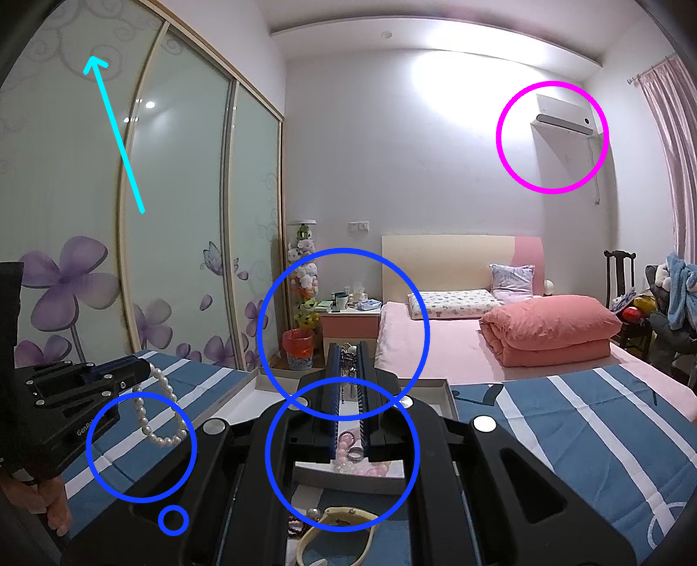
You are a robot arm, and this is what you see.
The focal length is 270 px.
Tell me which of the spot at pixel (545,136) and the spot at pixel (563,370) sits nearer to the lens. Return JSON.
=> {"value": "spot at pixel (563,370)"}
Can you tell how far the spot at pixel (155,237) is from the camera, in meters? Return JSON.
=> {"value_m": 0.97}
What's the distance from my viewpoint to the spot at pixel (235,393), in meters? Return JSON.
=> {"value_m": 0.37}
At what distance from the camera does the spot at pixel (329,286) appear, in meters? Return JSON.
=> {"value_m": 2.37}
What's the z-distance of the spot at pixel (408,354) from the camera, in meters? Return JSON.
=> {"value_m": 1.27}
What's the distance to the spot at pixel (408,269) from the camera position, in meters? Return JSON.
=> {"value_m": 2.16}
